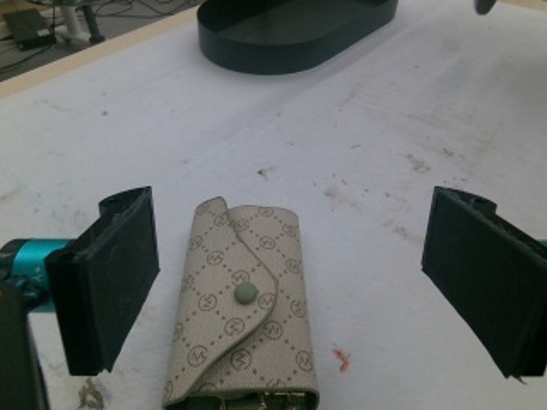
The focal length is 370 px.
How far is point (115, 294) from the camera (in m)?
0.080
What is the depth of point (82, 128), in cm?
30.4
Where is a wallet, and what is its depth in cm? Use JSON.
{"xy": [241, 354], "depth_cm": 15.1}
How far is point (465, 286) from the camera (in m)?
0.088
